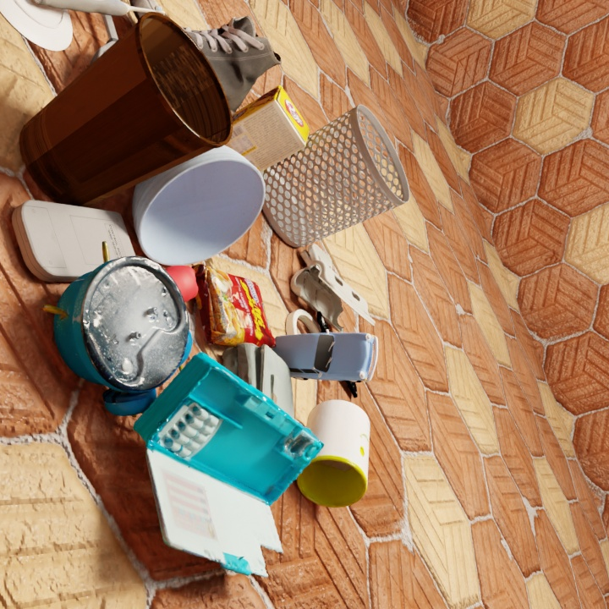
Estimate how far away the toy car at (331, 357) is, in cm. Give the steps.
Edge pixels: (272, 348), (377, 351)
Actual size across the view ≈ 12.6 cm
Size in the image = sqrt((377 - 272)^2 + (351 - 348)^2) = 105 px
Focal length ≈ 780 px
Depth = focal length * actual size / size in the image = 780 * 12.6 / 105 = 93.6 cm
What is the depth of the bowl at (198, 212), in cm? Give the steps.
Edge pixels: (137, 239), (264, 180)
Actual size across the view ≈ 15.1 cm
Size in the image = sqrt((264 - 137)^2 + (239 - 180)^2) = 140 px
Depth = focal length * actual size / size in the image = 780 * 15.1 / 140 = 84.1 cm
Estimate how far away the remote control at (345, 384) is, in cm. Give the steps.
Edge pixels: (316, 311), (355, 397)
Actual size across the view ≈ 13.9 cm
Size in the image = sqrt((355 - 316)^2 + (397 - 311)^2) = 94 px
Depth = focal length * actual size / size in the image = 780 * 13.9 / 94 = 115.3 cm
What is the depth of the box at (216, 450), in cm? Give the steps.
Edge pixels: (289, 376), (217, 561)
Actual size across the view ≈ 18.6 cm
Size in the image = sqrt((289 - 217)^2 + (561 - 376)^2) = 199 px
Depth = focal length * actual size / size in the image = 780 * 18.6 / 199 = 72.9 cm
